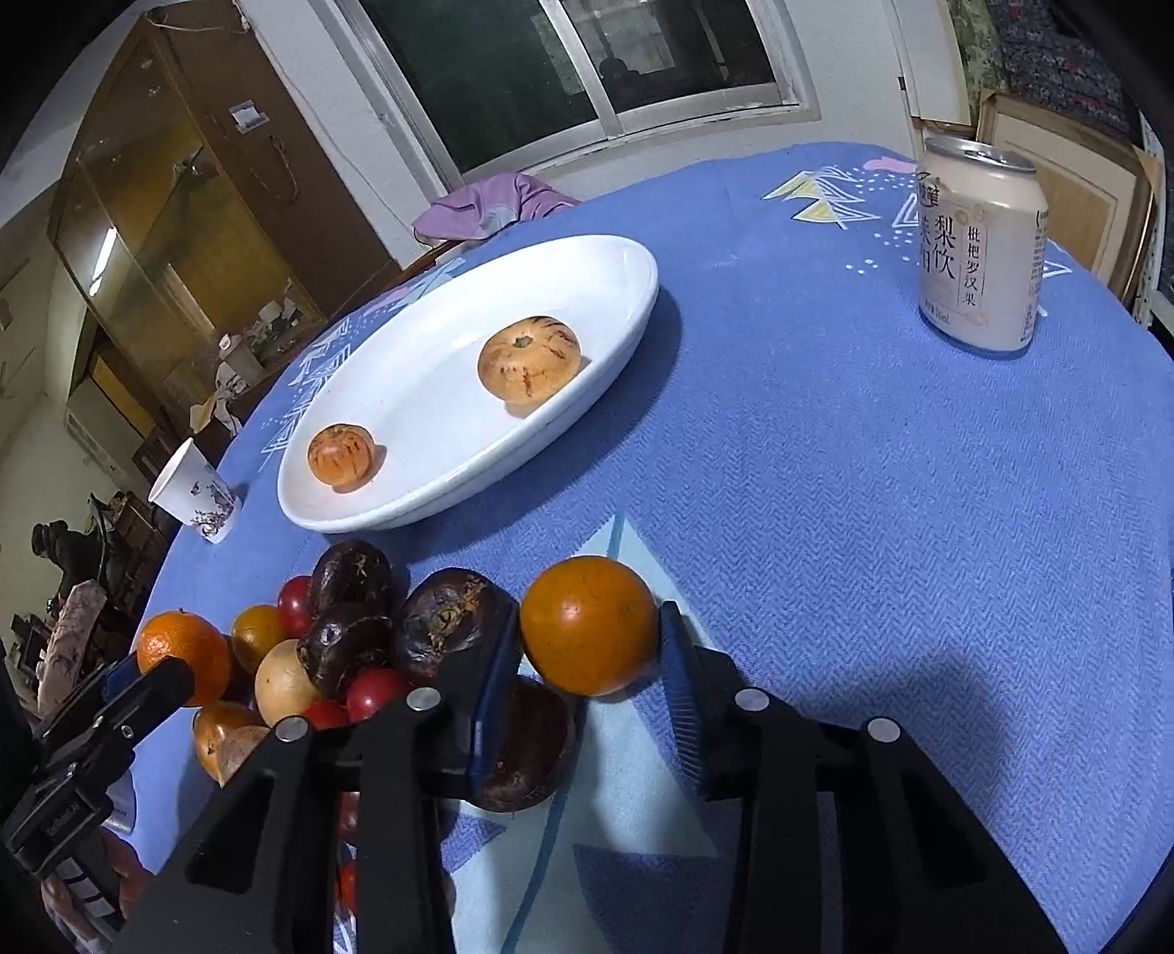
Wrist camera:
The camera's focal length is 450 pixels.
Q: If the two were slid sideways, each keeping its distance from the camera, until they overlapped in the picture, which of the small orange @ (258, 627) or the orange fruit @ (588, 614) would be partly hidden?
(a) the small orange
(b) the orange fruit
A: a
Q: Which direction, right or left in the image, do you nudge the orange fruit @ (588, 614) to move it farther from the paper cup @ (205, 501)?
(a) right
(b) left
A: a
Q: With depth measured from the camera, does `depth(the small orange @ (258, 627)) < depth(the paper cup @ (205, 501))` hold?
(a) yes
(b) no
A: a
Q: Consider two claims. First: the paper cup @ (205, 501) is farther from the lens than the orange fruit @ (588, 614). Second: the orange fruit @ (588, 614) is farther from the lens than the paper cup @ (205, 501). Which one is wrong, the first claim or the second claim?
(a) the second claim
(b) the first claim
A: a
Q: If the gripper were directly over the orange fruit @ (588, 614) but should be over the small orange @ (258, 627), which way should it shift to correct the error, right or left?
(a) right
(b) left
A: b
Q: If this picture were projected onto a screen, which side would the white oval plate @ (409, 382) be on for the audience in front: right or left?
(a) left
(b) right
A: a
